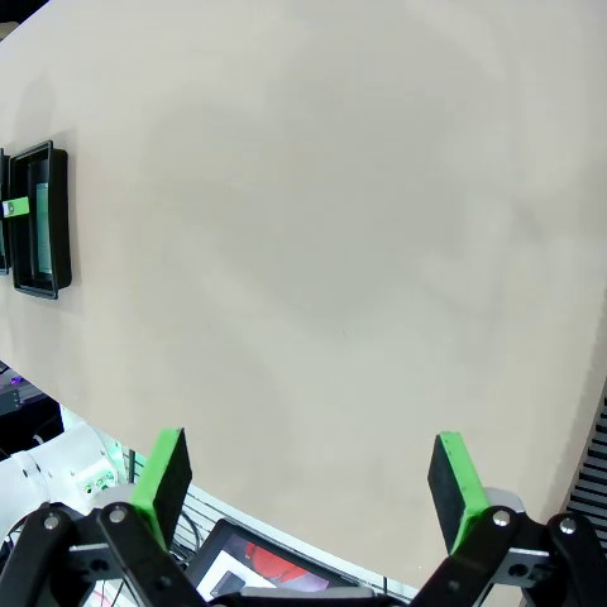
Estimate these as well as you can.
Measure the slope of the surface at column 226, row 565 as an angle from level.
62°
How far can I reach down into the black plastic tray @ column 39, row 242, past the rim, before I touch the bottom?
27 mm
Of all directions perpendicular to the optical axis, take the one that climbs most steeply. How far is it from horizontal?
35°
